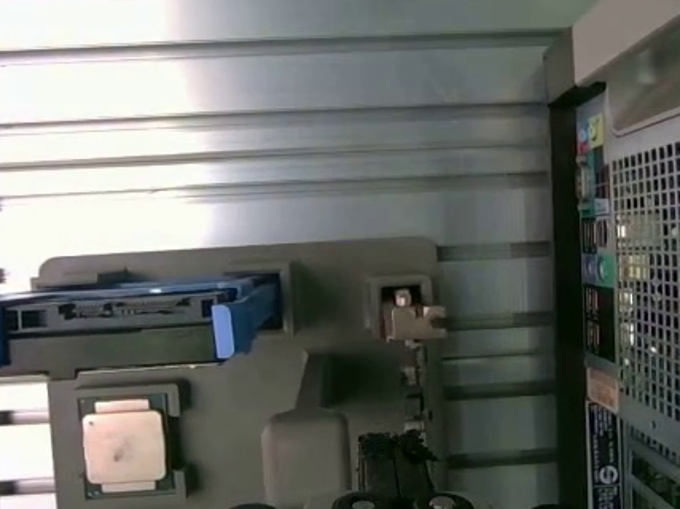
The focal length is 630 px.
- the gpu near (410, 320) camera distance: 0.226m
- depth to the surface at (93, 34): 0.354m
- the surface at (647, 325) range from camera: 0.266m
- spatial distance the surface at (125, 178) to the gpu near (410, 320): 0.205m
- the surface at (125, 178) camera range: 0.355m
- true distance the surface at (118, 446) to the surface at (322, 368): 0.119m
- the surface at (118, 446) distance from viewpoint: 0.331m
